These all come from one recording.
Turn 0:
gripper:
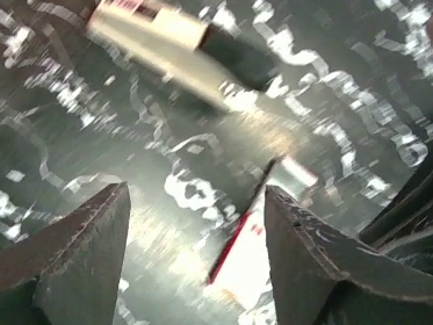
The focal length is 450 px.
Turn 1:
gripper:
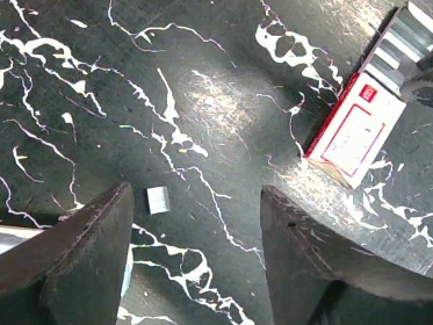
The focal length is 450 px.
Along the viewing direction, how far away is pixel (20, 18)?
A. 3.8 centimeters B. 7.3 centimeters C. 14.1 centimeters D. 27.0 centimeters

D

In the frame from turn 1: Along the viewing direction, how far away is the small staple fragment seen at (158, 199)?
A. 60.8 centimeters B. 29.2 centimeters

B

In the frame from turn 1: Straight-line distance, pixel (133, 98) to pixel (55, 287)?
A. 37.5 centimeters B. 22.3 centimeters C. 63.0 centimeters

B

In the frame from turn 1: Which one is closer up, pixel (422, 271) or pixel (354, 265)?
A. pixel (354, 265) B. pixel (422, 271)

A

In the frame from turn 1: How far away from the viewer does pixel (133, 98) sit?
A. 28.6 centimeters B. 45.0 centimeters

A

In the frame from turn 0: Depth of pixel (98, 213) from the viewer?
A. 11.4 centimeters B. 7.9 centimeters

A

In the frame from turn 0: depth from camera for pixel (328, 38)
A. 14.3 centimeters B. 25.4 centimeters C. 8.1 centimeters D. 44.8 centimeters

D

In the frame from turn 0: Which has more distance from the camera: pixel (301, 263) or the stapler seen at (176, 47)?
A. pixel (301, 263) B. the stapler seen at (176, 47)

B

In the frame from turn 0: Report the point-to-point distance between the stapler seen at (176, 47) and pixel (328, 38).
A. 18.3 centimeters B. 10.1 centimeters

A

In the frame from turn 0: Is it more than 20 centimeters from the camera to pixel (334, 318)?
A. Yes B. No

B

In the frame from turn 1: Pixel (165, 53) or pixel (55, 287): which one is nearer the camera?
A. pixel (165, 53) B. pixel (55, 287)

B

